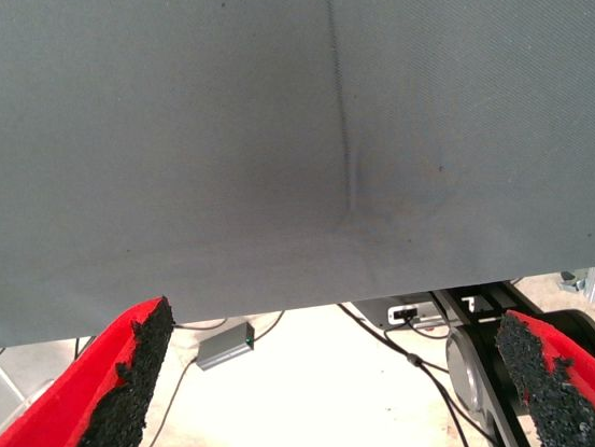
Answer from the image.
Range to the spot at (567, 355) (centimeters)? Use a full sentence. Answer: The range from the camera to the spot at (567, 355) is 7.9 cm.
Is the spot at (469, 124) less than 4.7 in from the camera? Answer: No.
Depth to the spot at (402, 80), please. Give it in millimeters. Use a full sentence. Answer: The camera sees the spot at (402, 80) at a depth of 191 mm.
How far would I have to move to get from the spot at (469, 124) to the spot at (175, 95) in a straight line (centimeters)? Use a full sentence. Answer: The spot at (469, 124) and the spot at (175, 95) sit about 14.1 cm from each other.
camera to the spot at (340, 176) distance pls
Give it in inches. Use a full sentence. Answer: The z-distance from the camera to the spot at (340, 176) is 8.5 in.
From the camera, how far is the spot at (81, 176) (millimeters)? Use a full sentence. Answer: Seen from the camera, the spot at (81, 176) lies at a depth of 208 mm.
